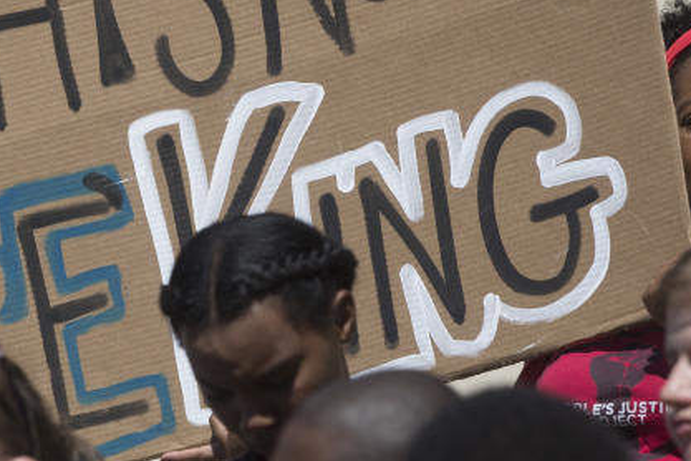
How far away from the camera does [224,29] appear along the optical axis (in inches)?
301

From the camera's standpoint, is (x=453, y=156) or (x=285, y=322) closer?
(x=285, y=322)

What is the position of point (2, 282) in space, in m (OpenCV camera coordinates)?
(-0.61, 0.09, 7.56)

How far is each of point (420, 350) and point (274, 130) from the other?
0.50m

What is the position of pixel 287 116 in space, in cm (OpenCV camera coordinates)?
(-10, -20, 755)

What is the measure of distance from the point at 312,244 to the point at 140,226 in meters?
1.20

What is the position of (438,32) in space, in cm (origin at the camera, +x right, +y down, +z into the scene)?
(17, -35, 758)

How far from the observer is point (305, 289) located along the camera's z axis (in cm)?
625

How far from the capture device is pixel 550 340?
287 inches

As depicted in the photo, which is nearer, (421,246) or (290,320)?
(290,320)

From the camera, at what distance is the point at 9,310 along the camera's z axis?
7553 millimetres

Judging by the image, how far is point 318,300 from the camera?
6.28m

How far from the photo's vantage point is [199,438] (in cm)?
735

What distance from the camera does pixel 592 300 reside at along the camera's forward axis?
7.31 m

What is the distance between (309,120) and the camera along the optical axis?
7539mm

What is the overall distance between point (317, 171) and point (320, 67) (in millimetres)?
215

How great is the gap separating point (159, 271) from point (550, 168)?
715 mm

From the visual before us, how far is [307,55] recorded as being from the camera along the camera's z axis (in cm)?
761

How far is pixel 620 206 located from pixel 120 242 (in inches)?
35.4

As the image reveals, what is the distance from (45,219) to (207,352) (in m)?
1.47
